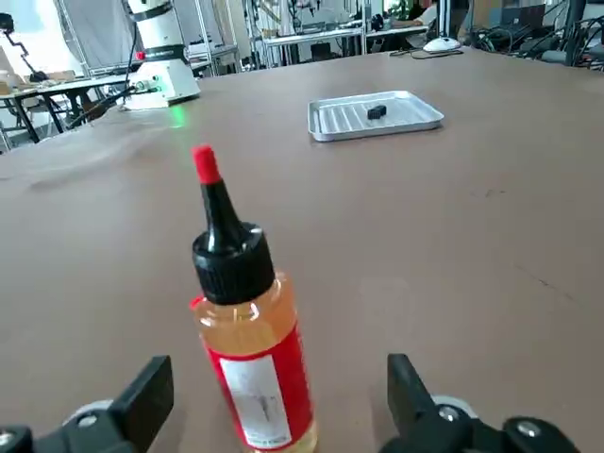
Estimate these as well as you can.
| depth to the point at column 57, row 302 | 26.7 centimetres |
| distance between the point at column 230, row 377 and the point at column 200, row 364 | 9.4 centimetres |
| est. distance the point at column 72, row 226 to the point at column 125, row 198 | 6.9 centimetres |
